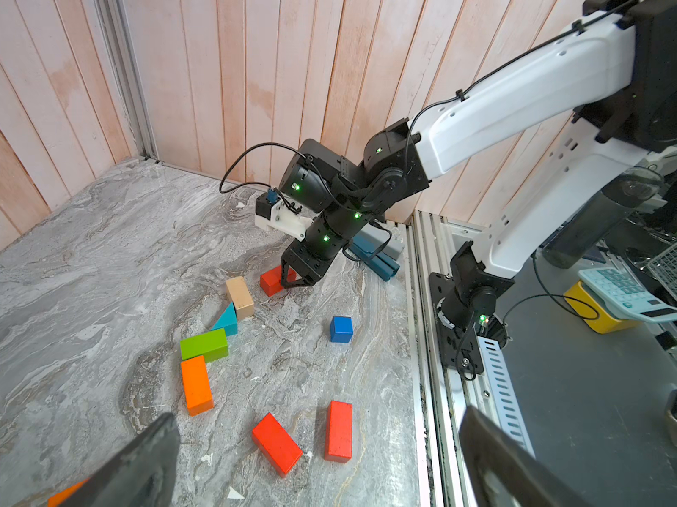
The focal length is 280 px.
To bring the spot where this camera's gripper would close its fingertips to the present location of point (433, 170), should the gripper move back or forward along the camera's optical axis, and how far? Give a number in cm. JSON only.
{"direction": "forward", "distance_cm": 23.8}

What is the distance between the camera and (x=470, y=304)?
48.8 centimetres

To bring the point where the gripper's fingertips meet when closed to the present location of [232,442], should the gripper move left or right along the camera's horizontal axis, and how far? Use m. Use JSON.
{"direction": "left", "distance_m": 0.124}

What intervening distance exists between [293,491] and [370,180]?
354 millimetres

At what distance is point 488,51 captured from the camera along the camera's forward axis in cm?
55.9

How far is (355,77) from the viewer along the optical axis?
1.963 ft

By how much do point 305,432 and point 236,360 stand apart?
134 millimetres

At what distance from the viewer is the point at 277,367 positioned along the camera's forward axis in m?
0.412

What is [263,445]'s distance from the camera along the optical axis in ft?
1.047

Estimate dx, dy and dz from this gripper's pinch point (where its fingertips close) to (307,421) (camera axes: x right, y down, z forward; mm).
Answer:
(-36, 158, 280)

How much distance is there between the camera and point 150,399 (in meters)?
0.344

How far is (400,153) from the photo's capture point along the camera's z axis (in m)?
0.323

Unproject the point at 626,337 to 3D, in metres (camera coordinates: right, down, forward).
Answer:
(0.591, 0.164, 0.627)

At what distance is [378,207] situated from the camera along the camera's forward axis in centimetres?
35.7

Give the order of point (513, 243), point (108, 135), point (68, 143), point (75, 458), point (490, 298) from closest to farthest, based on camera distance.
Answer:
point (75, 458)
point (513, 243)
point (490, 298)
point (68, 143)
point (108, 135)

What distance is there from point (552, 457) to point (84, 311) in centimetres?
71.0

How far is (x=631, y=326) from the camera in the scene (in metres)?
0.623

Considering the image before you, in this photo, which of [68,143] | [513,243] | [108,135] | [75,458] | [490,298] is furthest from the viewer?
[108,135]

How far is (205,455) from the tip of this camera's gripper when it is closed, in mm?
323

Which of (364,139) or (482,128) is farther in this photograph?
(364,139)

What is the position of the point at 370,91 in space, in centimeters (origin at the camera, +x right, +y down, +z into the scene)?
(6.5, -32.0, 61.3)

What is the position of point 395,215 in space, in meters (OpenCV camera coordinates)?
(0.151, -0.096, 0.791)

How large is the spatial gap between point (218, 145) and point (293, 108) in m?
0.217

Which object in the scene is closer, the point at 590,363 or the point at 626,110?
the point at 626,110

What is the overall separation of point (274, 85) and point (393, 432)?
2.140 ft

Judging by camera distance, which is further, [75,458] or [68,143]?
[68,143]

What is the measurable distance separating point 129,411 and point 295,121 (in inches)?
23.46
